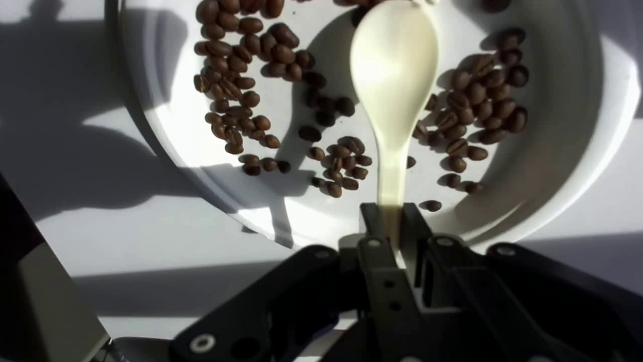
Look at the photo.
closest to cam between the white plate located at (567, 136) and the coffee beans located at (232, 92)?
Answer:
white plate
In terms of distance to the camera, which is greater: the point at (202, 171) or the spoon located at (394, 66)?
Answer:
point at (202, 171)
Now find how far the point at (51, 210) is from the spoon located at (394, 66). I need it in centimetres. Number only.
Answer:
34.6
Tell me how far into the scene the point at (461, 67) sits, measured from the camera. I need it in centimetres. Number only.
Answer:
15.6
